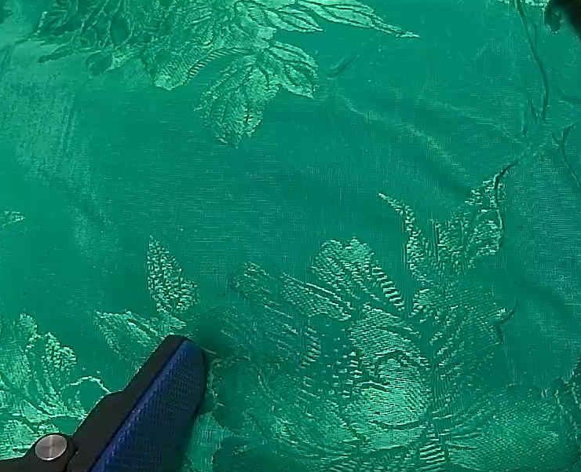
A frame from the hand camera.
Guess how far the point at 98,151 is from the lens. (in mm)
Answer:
141 mm.
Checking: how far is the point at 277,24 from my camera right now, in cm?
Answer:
15.6 cm.
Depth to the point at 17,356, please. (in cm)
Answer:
11.6 cm.
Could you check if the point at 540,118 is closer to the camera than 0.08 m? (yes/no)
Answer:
No.
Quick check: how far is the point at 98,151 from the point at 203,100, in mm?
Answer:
37 mm.
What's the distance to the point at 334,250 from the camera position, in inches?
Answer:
4.4 in.
